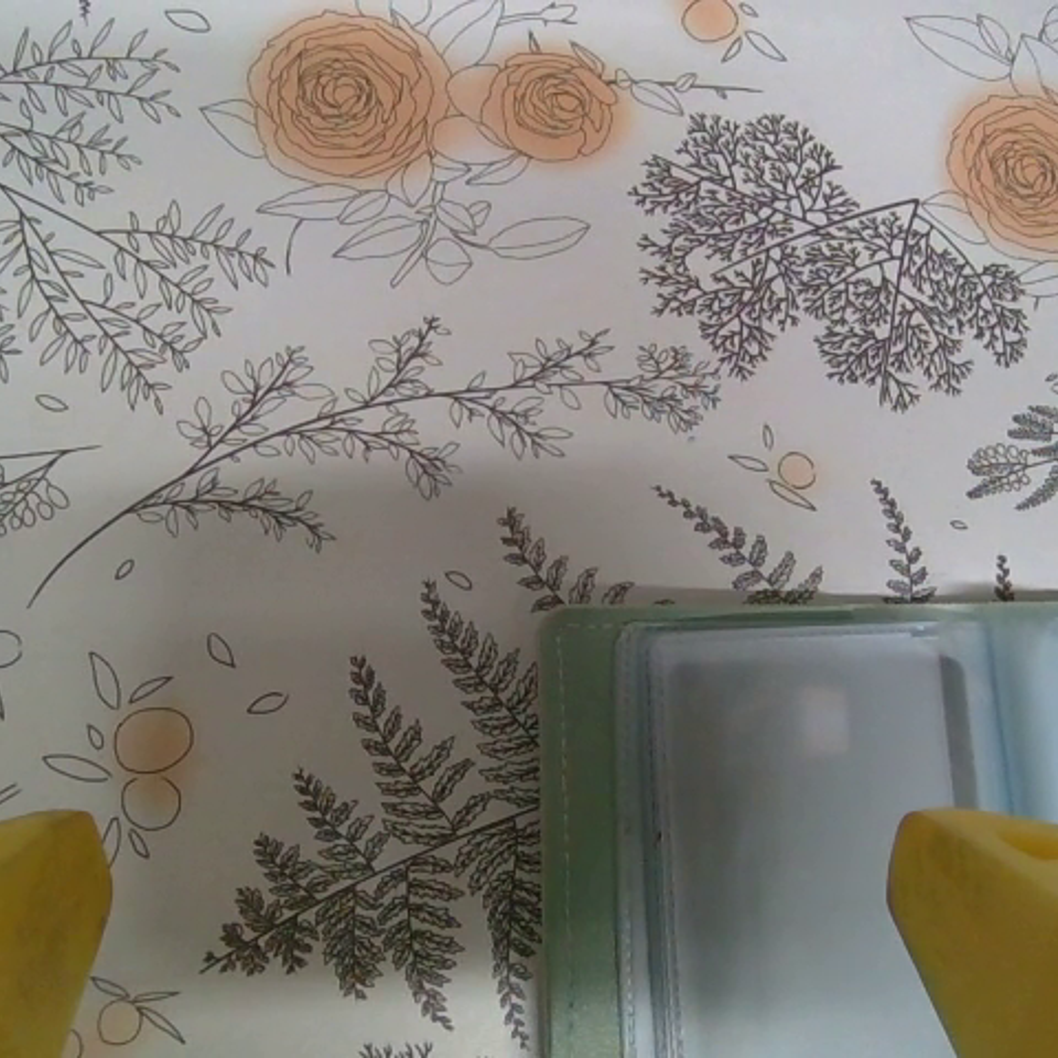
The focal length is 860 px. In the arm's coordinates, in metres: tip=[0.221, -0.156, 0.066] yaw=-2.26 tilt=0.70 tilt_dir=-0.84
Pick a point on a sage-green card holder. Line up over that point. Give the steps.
Sage-green card holder: at (739, 759)
Where the gripper would land: (487, 807)
Error right in the picture ≈ 0.041 m
Error up in the picture ≈ 0.009 m
Picture right, in the arm's axes = (cos(yaw), sin(yaw)) = (cos(-2.26), sin(-2.26)) = (-0.636, -0.772)
Picture up, in the arm's axes = (-sin(yaw), cos(yaw)) = (0.772, -0.636)
Move = error right * picture right + error up * picture up = 0.041 * (-0.636, -0.772) + 0.009 * (0.772, -0.636) = (-0.019, -0.037) m
Target = tip + move = (0.221, -0.156) + (-0.019, -0.037) = (0.202, -0.193) m
Distance to move = sqrt((-0.019)^2 + (-0.037)^2) = 0.042 m
Lined up before moving (within 0.02 m)? 0.042 >= 0.02, so no
